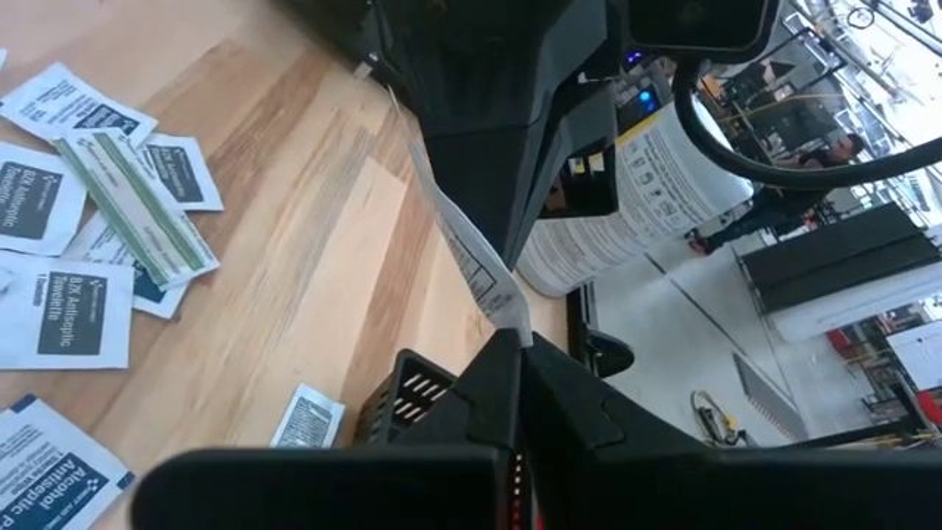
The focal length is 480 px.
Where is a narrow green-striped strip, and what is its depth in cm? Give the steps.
Location: (109, 208)
Edges: (57, 140), (165, 284)
Apparent span = √((165 - 57)² + (284 - 140)²) = 180 px
Actual span ≈ 8.4 cm
Distance from the camera = focal length · actual span / apparent span = 480 · 8.4 / 180 = 22.4 cm
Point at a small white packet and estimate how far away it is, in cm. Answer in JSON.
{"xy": [66, 296], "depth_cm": 20.5}
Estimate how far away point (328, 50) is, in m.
0.43
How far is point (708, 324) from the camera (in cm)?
374.8
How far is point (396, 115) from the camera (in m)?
0.46
